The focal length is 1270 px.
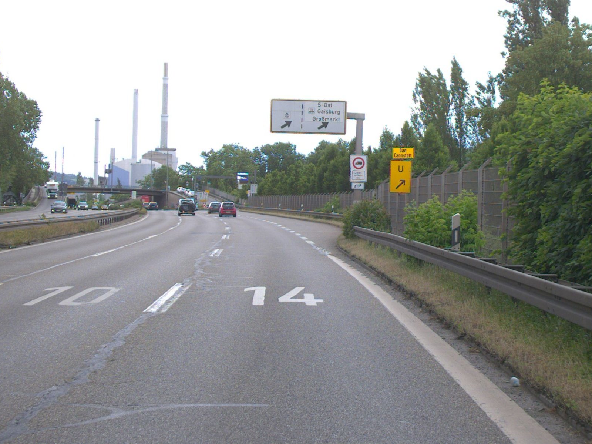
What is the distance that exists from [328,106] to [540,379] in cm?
6544

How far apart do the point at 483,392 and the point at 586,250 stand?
453 cm

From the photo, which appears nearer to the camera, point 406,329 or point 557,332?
point 557,332

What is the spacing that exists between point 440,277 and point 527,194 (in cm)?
309

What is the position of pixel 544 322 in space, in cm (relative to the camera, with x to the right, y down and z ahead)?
(254, 102, 1298)

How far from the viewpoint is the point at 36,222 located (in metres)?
48.9

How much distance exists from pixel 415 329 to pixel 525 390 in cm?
486

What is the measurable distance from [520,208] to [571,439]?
12.5 m

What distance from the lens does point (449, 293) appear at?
18.0 metres

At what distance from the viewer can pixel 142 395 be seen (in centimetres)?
994

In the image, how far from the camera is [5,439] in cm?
821

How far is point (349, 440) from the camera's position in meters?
8.07

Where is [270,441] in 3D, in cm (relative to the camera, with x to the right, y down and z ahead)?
(-16, 139, 808)

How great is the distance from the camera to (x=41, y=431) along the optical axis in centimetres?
842

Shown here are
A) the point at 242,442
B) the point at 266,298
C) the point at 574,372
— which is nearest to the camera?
the point at 242,442

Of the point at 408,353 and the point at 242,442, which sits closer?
the point at 242,442

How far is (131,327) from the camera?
1510 cm

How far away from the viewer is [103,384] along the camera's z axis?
34.6 feet

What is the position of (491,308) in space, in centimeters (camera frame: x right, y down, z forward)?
(233, 102, 1511)

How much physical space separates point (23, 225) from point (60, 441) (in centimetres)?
3911

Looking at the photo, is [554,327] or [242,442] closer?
[242,442]

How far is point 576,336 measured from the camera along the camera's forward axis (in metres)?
11.8

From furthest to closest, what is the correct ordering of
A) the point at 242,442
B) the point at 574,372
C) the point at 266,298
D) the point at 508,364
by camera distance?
the point at 266,298, the point at 508,364, the point at 574,372, the point at 242,442
